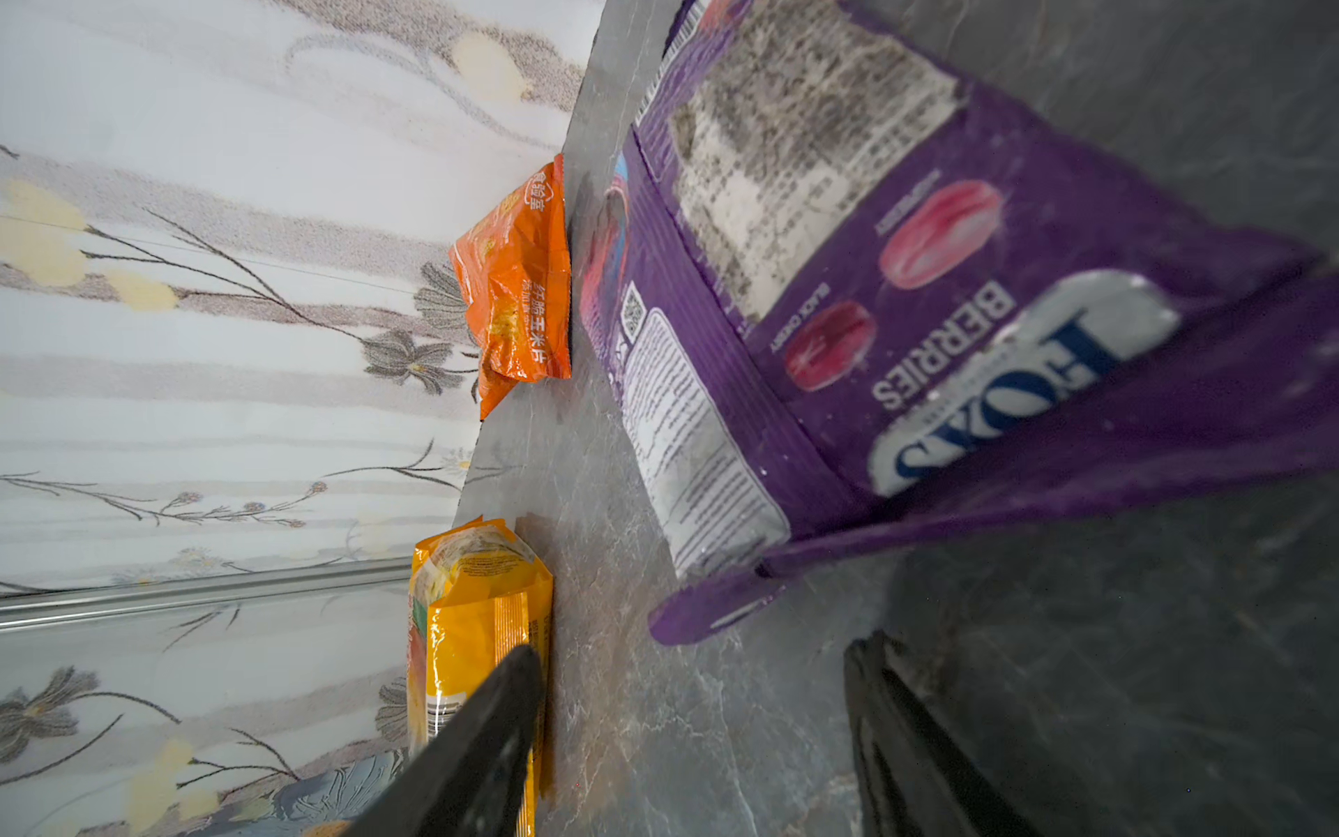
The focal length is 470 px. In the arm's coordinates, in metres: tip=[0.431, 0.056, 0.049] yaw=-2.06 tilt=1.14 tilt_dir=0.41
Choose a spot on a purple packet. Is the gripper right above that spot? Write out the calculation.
Purple packet: pixel (876, 271)
Where the gripper would land: (824, 641)
Gap right in the image ~ 0.040 m
Gap up in the image ~ 0.068 m
Image right, in the arm's axes = (cos(yaw), sin(yaw)) = (cos(-2.06), sin(-2.06)) = (-0.470, -0.883)
Image up, in the arm's axes = (-sin(yaw), cos(yaw)) = (0.883, -0.470)
Move = gap right * image right + gap up * image up = 0.040 * (-0.470, -0.883) + 0.068 * (0.883, -0.470) = (0.041, -0.067) m
New position = tip + move = (0.431, 0.056) + (0.041, -0.067) = (0.472, -0.011) m
Length of the move = sqrt(0.041**2 + (-0.067)**2) = 0.079 m
Lined up (within 0.02 m)? 0.079 >= 0.02, so no
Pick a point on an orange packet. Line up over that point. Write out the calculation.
Orange packet: pixel (513, 259)
Where the gripper would land: (824, 641)
Gap right in the image ~ -0.203 m
Gap up in the image ~ 0.158 m
Image right, in the arm's axes = (cos(yaw), sin(yaw)) = (cos(-2.06), sin(-2.06)) = (-0.470, -0.883)
Image up, in the arm's axes = (-sin(yaw), cos(yaw)) = (0.883, -0.470)
Move = gap right * image right + gap up * image up = -0.203 * (-0.470, -0.883) + 0.158 * (0.883, -0.470) = (0.235, 0.105) m
New position = tip + move = (0.431, 0.056) + (0.235, 0.105) = (0.666, 0.161) m
Length of the move = sqrt(0.235**2 + 0.105**2) = 0.257 m
Lined up before the move (within 0.02 m)? 0.257 >= 0.02, so no
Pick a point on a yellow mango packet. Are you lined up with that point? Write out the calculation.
Yellow mango packet: pixel (481, 585)
Where the gripper would land: (824, 641)
Gap right in the image ~ -0.214 m
Gap up in the image ~ -0.023 m, after correcting for the viewing angle (in raw pixels, the point is above the landing spot)
Image right, in the arm's axes = (cos(yaw), sin(yaw)) = (cos(-2.06), sin(-2.06)) = (-0.470, -0.883)
Image up, in the arm's axes = (-sin(yaw), cos(yaw)) = (0.883, -0.470)
Move = gap right * image right + gap up * image up = -0.214 * (-0.470, -0.883) + (-0.023) * (0.883, -0.470) = (0.080, 0.200) m
New position = tip + move = (0.431, 0.056) + (0.080, 0.200) = (0.511, 0.256) m
Length of the move = sqrt(0.080**2 + 0.200**2) = 0.215 m
Lined up (within 0.02 m)? 0.215 >= 0.02, so no
